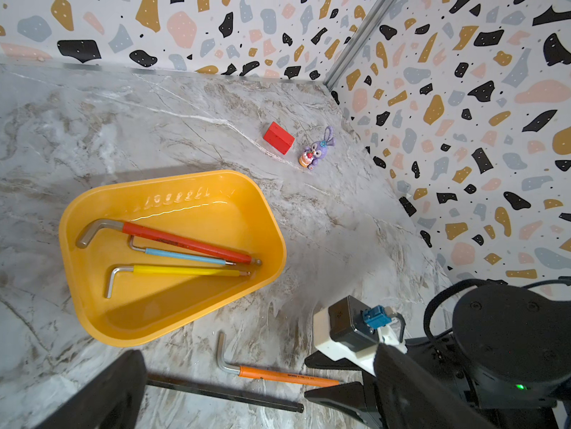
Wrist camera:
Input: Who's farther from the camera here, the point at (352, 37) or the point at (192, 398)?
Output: The point at (352, 37)
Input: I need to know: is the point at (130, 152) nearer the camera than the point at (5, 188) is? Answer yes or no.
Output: No
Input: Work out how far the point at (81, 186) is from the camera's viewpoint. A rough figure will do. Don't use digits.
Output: Twenty-nine centimetres
